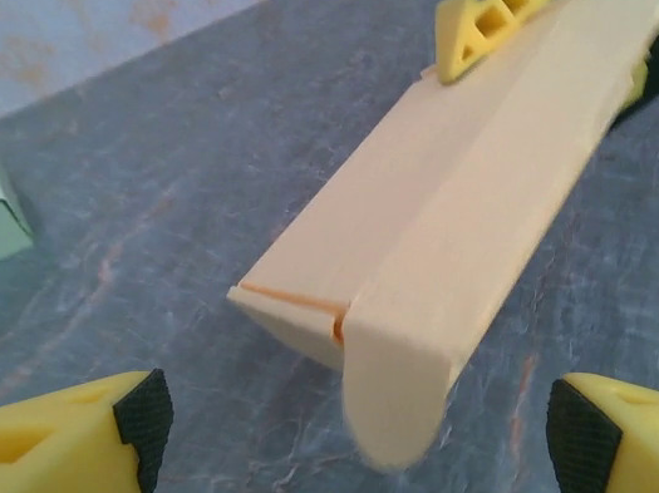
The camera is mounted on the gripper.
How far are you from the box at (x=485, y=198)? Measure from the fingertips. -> 58 mm
